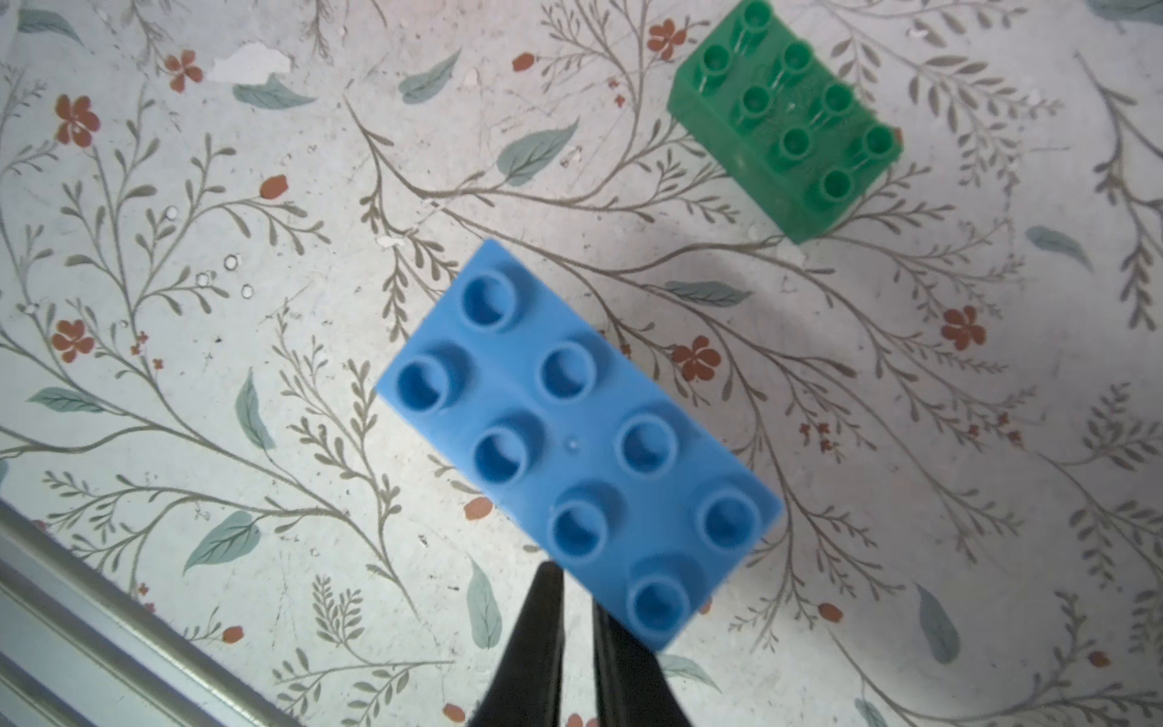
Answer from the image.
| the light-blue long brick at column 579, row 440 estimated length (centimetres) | 6 |
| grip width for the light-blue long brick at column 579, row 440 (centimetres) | 3 |
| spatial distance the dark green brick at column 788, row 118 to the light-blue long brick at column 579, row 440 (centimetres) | 12 |
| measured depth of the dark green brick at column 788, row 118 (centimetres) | 12 |
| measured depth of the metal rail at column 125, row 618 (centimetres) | 16 |
